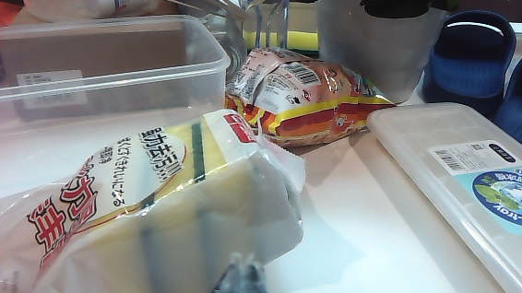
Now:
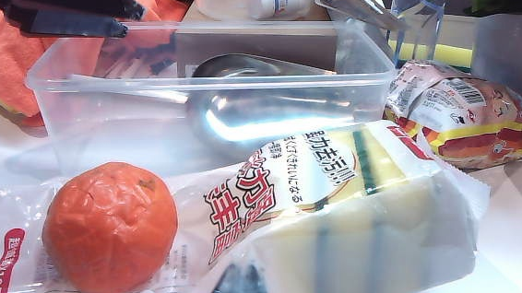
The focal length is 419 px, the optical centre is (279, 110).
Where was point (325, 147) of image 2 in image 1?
[160, 144]
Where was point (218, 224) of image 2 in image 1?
[44, 243]
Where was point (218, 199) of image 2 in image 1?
[42, 216]
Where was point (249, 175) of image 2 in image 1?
[73, 186]
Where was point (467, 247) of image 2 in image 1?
[291, 218]
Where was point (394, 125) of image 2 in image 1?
[231, 113]
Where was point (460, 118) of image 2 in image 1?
[295, 99]
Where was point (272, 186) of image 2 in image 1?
[96, 193]
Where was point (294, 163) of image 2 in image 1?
[123, 165]
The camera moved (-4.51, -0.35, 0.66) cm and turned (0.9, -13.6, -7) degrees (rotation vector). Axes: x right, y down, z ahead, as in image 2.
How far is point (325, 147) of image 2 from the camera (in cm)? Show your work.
Match in image 1: (160, 144)
Lens distortion: small
With the camera's turn undone = (160, 144) rotated by (-0.9, 13.6, 7) degrees = (259, 141)
Disparity in x = 259 - 325 = -66 px
Pixels from centre = 259 - 279 = -20 px
Depth = (focal length × move right - pixels from centre × move ahead) / disparity = (419 × (-4.51) - (-20) × 0.66) / (-66) = (-1889.69 - (-13.2)) / (-66) = -1876.49 / (-66) = 28.4 cm
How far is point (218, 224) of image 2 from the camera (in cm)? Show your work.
Match in image 1: (44, 243)
Lens distortion: small
With the camera's turn undone = (44, 243) rotated by (-0.9, 13.6, 7) degrees = (148, 216)
Disparity in x = 148 - 218 = -70 px
Pixels from centre = 148 - 279 = -131 px
Depth = (focal length × move right - pixels from centre × move ahead) / disparity = (419 × (-4.51) - (-131) × 0.66) / (-70) = (-1889.69 - (-86.46)) / (-70) = -1803.23 / (-70) = 25.8 cm
